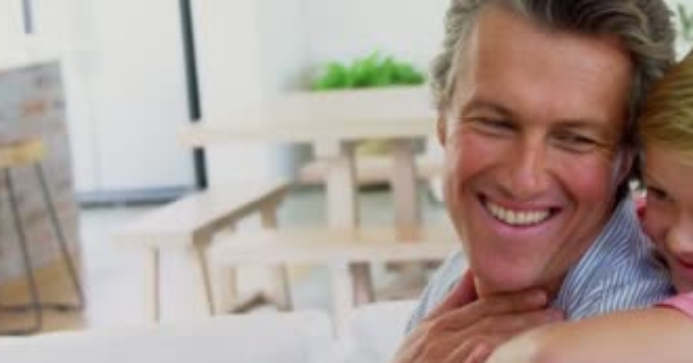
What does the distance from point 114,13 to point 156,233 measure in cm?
430

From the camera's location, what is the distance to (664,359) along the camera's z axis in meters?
1.07

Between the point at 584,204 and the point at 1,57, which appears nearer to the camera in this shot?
the point at 584,204

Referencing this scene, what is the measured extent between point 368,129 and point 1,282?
2.53 m

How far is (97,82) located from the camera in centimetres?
863

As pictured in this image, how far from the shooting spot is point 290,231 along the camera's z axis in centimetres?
467

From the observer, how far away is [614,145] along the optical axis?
126cm

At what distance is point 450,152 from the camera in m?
1.34

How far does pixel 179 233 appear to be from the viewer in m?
4.49

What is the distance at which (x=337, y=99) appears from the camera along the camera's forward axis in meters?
5.02

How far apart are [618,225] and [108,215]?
728cm

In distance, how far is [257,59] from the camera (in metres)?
7.99

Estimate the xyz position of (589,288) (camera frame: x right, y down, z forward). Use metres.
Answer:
(0.22, 0.10, 1.23)

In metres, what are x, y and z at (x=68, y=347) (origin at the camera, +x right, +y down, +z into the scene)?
(-0.36, 0.22, 1.79)

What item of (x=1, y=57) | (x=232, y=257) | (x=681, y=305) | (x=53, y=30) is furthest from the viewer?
(x=53, y=30)

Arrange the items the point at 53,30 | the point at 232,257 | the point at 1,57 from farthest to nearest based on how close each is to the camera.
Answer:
1. the point at 53,30
2. the point at 1,57
3. the point at 232,257

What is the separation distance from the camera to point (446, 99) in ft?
4.55

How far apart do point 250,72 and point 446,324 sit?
676 centimetres

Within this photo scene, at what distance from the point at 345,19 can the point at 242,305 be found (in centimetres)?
416

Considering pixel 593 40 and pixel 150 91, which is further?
pixel 150 91

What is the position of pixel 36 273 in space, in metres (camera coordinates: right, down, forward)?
(-1.43, 0.43, 6.31)

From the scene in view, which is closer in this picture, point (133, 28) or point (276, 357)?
point (276, 357)

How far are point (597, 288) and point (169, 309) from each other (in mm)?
4496
